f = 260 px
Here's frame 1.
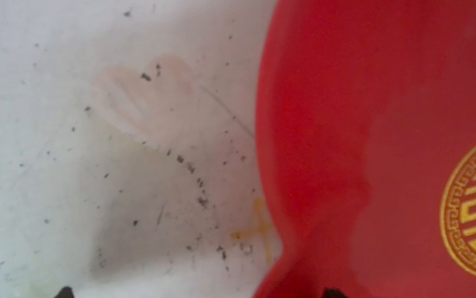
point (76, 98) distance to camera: 9.0 cm
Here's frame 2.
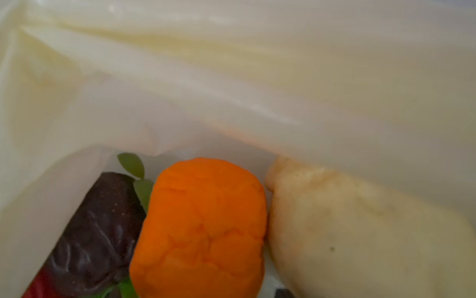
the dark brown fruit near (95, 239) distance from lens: 10.3 cm
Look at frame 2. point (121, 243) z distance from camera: 10.5 cm
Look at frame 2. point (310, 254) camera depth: 9.4 cm
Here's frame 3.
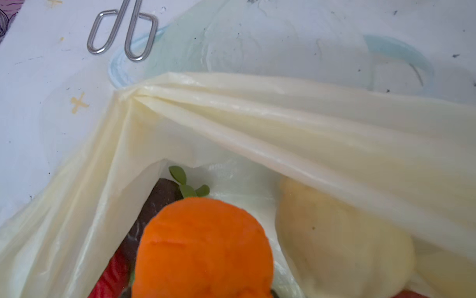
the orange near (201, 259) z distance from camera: 7.6 cm
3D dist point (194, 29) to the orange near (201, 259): 22.7 cm
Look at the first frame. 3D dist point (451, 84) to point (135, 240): 13.5 cm
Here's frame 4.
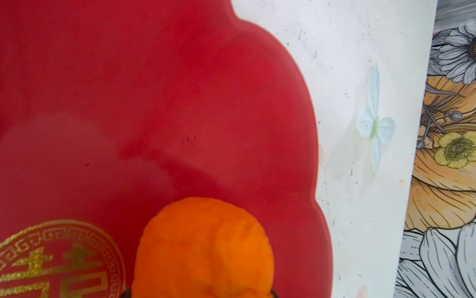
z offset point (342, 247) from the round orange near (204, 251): 20.8 cm
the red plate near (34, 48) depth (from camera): 7.5 cm
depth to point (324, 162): 25.2 cm
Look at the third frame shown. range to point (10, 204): 23.5 cm
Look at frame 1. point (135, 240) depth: 10.0 cm
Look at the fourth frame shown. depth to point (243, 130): 12.2 cm
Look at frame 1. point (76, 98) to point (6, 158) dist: 3.5 cm
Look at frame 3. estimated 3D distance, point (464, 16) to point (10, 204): 42.4 cm
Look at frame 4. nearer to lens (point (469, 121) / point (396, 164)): point (396, 164)
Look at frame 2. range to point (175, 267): 8.8 cm
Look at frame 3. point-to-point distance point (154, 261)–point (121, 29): 26.1 cm
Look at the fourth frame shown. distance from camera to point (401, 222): 42.1 cm
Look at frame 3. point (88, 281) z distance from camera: 11.2 cm
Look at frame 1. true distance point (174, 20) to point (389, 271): 12.5 cm
